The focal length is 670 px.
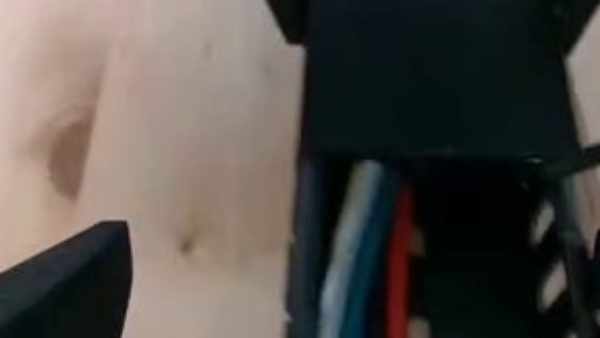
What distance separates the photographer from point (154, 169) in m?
0.17

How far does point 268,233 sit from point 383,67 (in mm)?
56

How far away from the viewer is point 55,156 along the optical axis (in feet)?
0.58

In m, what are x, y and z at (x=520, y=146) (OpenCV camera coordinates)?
(0.038, -0.004, 0.117)

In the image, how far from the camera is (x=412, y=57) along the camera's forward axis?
0.13 meters

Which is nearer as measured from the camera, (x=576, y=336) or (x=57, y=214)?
(x=576, y=336)

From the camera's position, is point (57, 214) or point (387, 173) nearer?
point (387, 173)

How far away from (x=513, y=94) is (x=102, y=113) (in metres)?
0.11

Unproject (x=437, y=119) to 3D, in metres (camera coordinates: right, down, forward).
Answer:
(0.025, -0.009, 0.120)

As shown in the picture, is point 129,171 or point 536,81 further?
point 129,171

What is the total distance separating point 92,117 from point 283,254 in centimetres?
6.6

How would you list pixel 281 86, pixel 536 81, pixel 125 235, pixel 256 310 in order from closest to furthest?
pixel 125 235, pixel 536 81, pixel 256 310, pixel 281 86

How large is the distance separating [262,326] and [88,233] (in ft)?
0.20

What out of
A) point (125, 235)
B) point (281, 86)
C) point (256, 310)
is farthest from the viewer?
point (281, 86)

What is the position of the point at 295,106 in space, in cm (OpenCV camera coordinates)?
(-0.1, -1.7, 18.3)

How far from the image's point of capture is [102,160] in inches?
6.94

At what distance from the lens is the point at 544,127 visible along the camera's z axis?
11.9 centimetres

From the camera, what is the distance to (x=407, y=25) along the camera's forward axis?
13.1cm

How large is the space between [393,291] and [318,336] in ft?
0.07

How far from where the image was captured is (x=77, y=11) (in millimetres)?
204

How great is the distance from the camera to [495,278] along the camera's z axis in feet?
0.47

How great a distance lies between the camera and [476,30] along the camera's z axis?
0.428 feet

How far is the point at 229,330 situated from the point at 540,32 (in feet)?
0.30
